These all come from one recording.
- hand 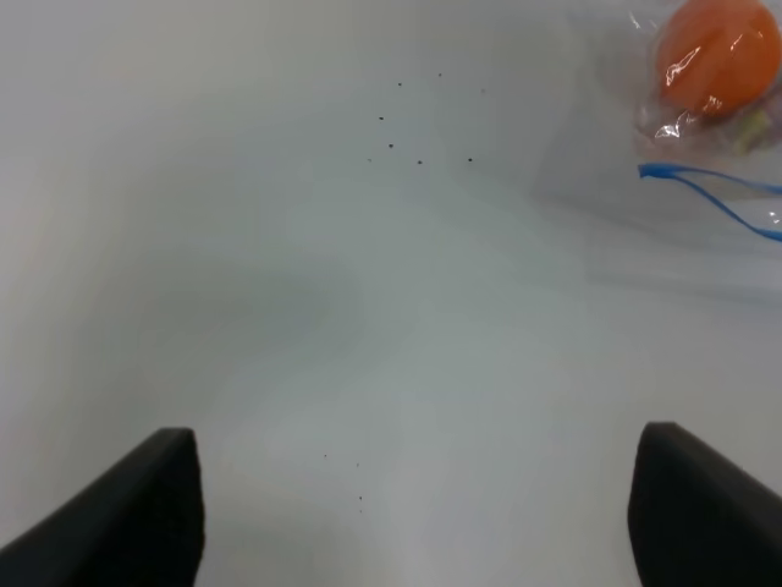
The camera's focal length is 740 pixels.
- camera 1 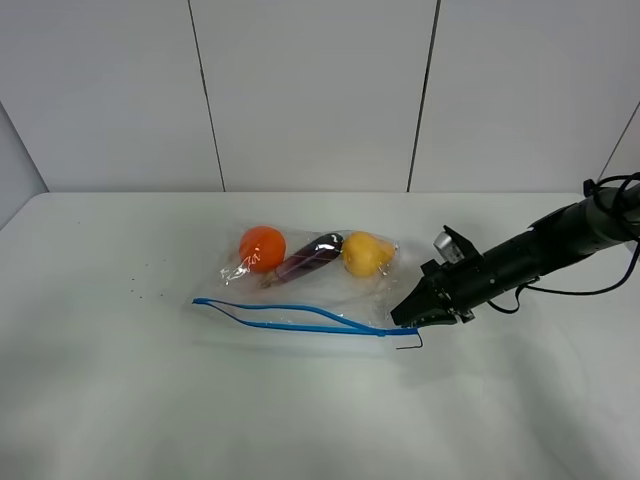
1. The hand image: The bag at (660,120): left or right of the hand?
Right
